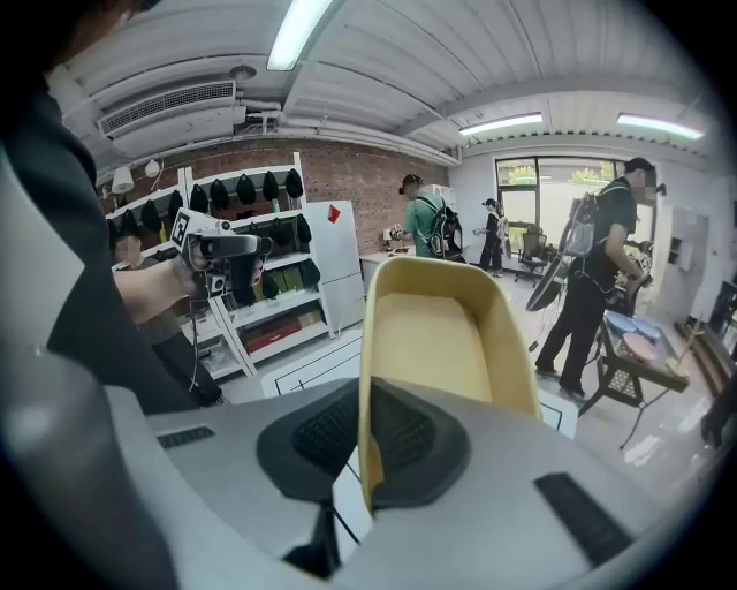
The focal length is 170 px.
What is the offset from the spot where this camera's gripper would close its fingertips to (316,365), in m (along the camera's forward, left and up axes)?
(0.463, 0.178, -0.206)

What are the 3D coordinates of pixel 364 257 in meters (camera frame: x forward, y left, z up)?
(2.624, 0.064, 0.532)

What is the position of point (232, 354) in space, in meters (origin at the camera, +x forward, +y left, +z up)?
(1.417, 1.363, -0.620)

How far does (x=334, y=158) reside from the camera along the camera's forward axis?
2.06 metres

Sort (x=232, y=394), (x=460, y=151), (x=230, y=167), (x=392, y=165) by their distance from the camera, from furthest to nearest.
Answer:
(x=460, y=151) → (x=392, y=165) → (x=230, y=167) → (x=232, y=394)

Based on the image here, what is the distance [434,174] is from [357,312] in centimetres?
350.8

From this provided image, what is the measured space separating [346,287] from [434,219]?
1.19m

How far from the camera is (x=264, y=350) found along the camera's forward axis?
5.332 ft

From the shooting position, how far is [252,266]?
0.838ft

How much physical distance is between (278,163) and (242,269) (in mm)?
2287

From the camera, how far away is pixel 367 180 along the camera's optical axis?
246.0cm

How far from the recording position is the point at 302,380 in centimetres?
50.6

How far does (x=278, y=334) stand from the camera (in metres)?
1.75

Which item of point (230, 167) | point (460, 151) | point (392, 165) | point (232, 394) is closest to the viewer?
point (232, 394)

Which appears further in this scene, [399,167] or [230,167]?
[399,167]

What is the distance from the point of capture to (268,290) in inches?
56.06

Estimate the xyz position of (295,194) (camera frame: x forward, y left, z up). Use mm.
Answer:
(1360, 652, 874)

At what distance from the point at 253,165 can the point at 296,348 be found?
2.23 m

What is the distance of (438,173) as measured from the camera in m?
3.38

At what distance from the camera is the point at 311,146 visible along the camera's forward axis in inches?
72.46

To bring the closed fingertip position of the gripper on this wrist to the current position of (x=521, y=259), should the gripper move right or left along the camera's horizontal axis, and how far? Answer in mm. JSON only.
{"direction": "right", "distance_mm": 2997}

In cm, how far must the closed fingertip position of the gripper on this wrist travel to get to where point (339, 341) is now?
61.3

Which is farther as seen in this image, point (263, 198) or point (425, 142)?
point (425, 142)

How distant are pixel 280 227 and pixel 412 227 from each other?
1.16 meters

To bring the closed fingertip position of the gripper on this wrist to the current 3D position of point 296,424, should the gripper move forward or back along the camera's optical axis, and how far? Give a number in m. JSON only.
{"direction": "back", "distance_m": 0.051}

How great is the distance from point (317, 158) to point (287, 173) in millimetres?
900

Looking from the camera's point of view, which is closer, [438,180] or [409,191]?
[409,191]
